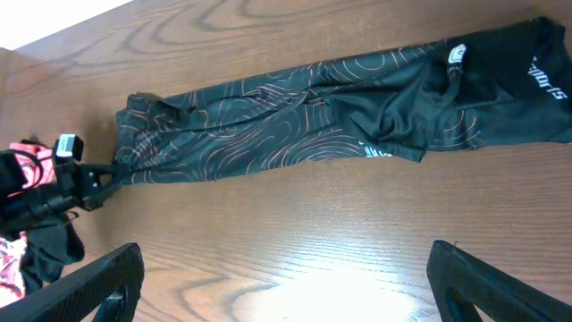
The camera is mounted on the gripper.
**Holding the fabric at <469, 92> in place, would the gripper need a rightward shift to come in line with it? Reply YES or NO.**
YES

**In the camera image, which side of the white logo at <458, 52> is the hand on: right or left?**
left

